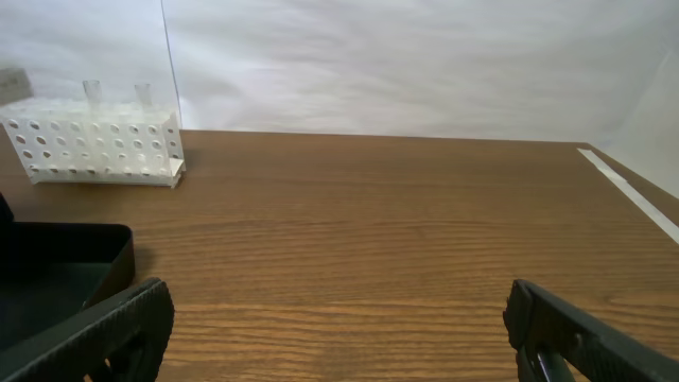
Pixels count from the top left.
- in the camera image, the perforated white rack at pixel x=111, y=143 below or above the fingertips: Above.
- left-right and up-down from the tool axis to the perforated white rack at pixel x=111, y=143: Left by 0.28 m and down by 0.07 m.
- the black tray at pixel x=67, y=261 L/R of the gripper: Left.
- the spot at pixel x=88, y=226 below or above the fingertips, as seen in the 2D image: Above.
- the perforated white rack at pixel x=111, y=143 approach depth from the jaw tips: 0.32 m.
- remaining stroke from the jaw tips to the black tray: 0.18 m.
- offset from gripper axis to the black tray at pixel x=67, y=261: Left by 0.26 m and down by 0.14 m.
